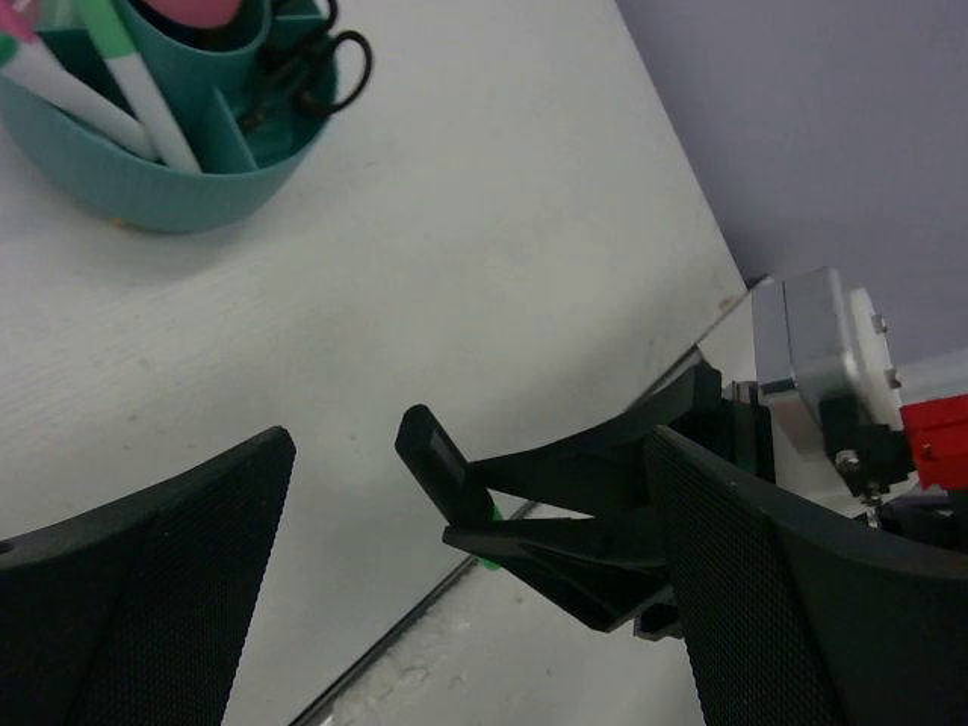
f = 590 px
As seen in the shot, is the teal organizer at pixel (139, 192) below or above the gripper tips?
In the shot, the teal organizer at pixel (139, 192) is above the gripper tips.
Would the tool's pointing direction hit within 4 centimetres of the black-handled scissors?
no
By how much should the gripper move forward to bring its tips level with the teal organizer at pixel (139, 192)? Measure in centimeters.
Approx. 16.0 centimetres.
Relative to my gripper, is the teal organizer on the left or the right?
I'd say left.
